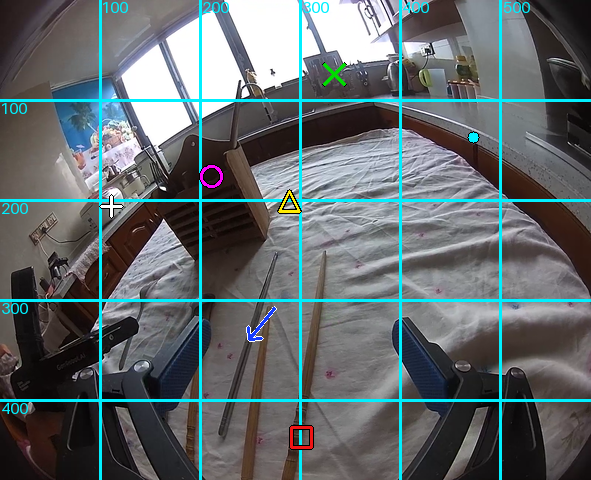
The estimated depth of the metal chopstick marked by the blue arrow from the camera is 21 cm.
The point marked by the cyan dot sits 32 cm from the camera.
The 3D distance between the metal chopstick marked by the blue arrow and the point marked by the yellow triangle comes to 27 cm.
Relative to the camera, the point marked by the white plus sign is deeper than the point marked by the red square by 92 cm.
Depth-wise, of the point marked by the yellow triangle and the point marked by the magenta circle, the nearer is the point marked by the magenta circle.
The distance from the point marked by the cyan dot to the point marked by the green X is 134 cm.
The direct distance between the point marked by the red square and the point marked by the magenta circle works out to 34 cm.
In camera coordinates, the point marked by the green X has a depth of 120 cm.
